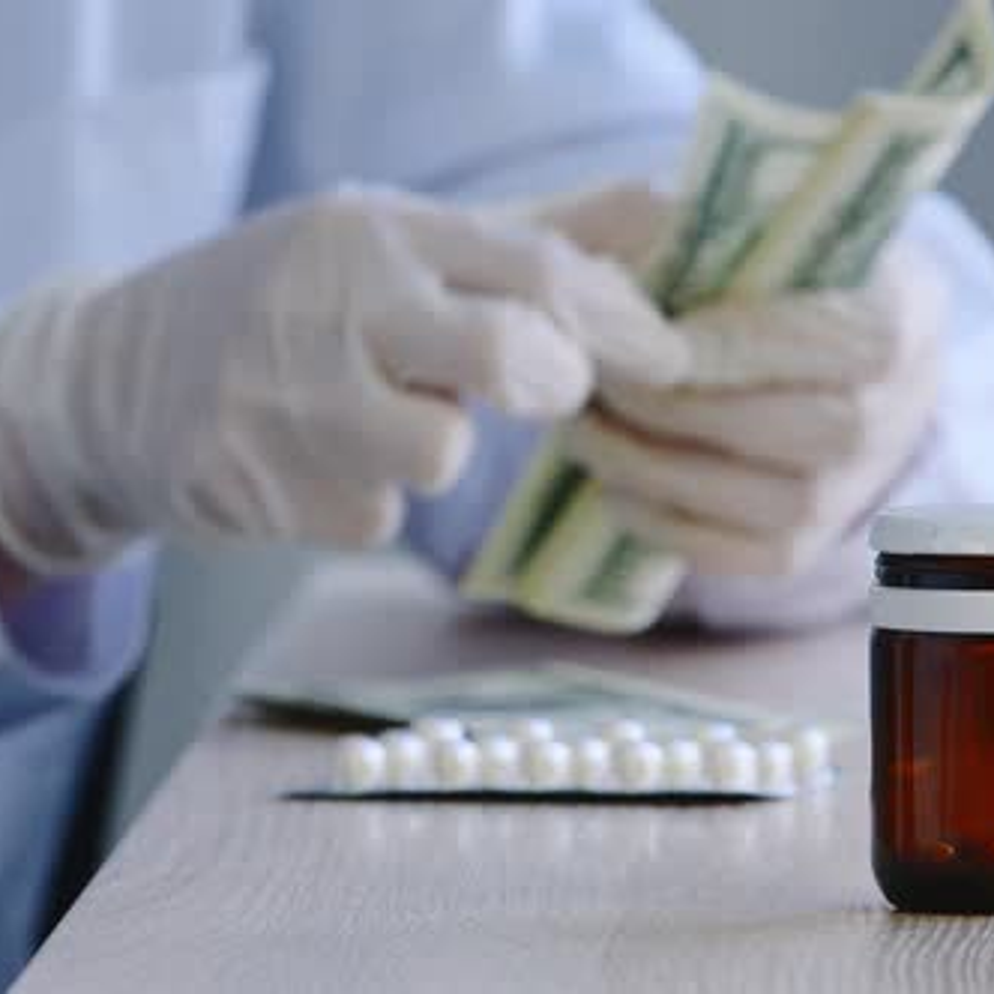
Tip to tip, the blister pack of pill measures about 10.3 cm.
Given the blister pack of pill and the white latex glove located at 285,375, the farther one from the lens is the white latex glove.
